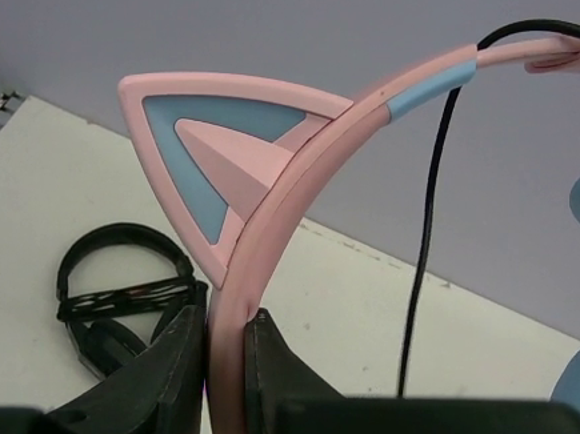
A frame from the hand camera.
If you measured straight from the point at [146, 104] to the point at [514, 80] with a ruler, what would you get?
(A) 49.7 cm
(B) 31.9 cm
A
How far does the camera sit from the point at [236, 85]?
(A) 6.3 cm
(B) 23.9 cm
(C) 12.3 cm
C
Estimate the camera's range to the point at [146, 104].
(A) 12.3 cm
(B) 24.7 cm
A
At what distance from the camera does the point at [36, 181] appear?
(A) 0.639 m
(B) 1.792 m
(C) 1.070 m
A
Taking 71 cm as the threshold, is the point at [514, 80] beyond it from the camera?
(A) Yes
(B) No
B
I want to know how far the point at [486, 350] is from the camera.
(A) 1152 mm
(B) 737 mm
B
